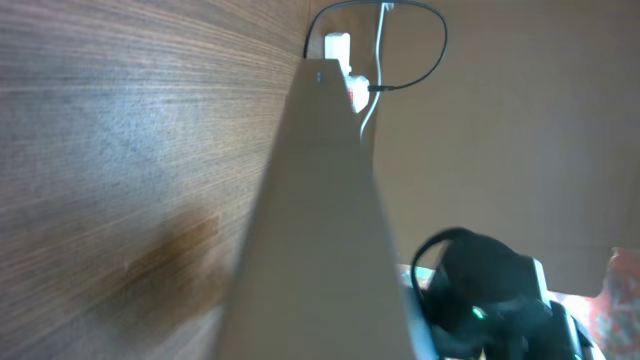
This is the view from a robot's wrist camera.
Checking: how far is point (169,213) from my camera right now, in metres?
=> 0.209
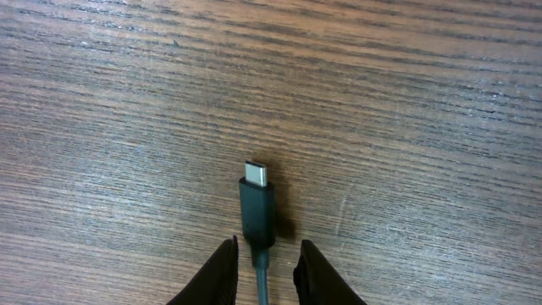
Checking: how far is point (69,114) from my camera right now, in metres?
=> 0.088
